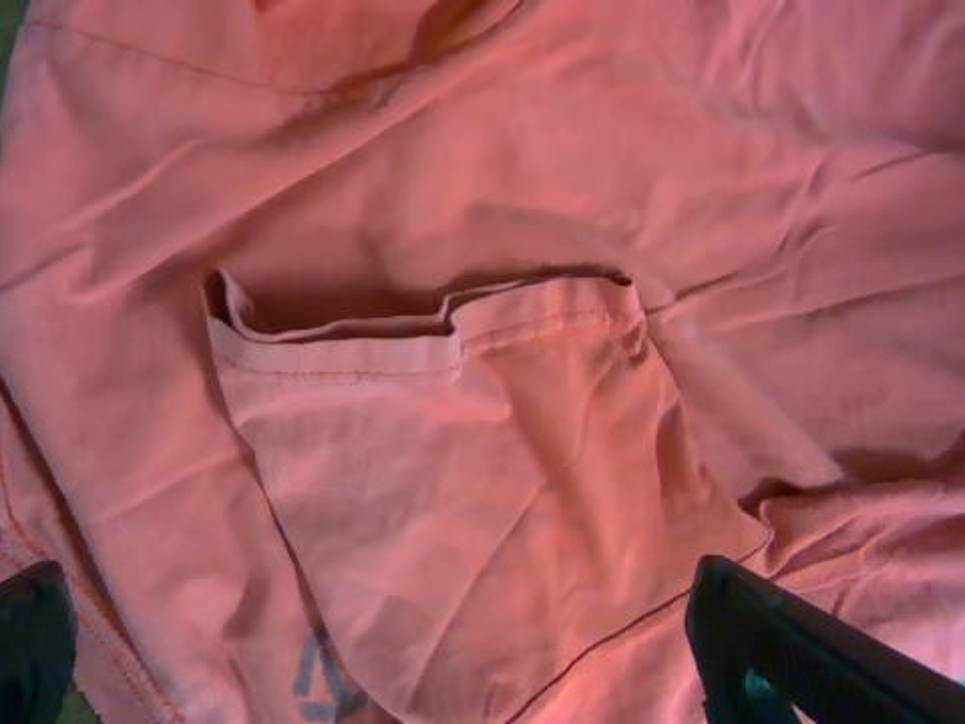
Give the along-axis distance from the fingertip plane to the point at (x=425, y=465). (Unit: centimetres) Return JSON.
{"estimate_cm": 12.7}
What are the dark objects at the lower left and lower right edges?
Gripper fingers
Which way should I jog the tool to line it up with the point at (x=425, y=465), left or right? Return JSON.
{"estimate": "right"}
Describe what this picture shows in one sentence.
A wrinkled pinkish-red piece of clothing with a sewn-on pocket fills the view, with two dark gripper fingers at the lower corners.
